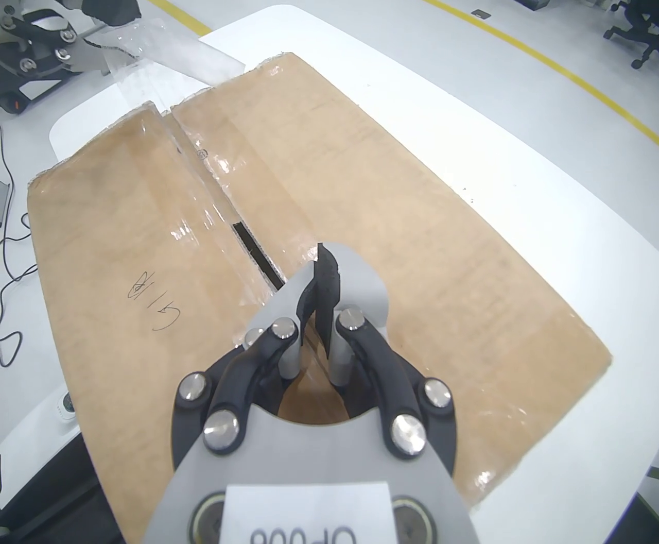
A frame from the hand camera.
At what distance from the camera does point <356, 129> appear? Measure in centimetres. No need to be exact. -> 16 cm
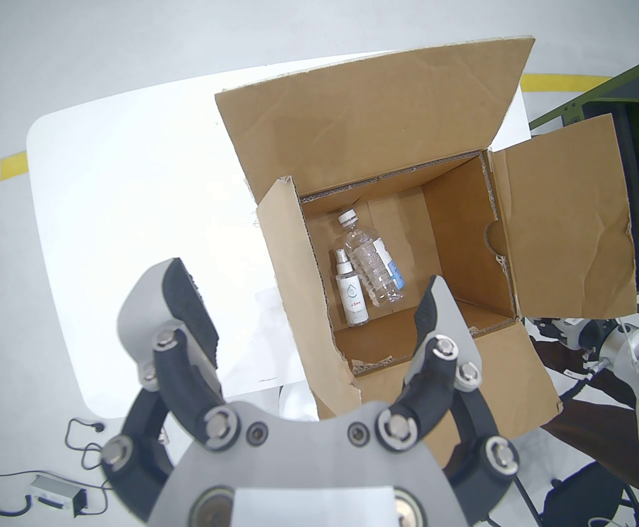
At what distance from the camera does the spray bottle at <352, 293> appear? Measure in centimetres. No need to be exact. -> 41 cm
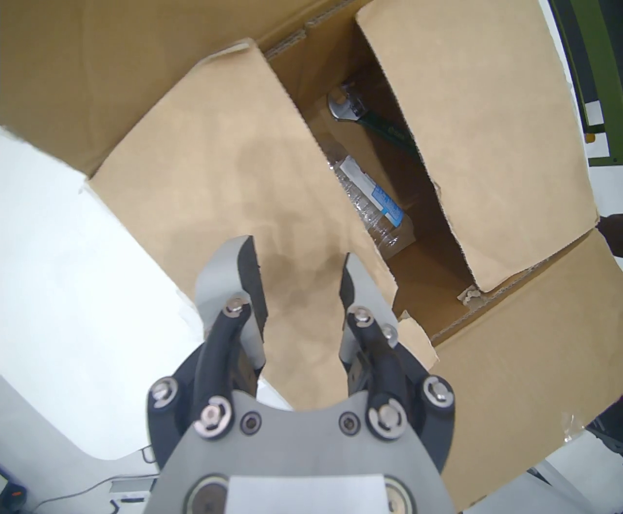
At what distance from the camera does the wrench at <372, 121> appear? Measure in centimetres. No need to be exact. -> 27 cm
